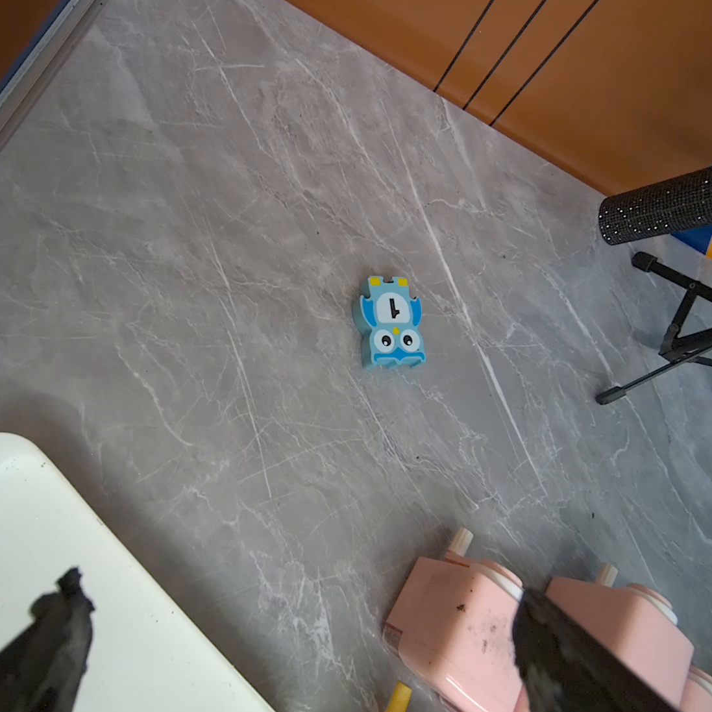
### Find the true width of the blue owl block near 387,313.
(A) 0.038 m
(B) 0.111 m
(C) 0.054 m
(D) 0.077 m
(C)

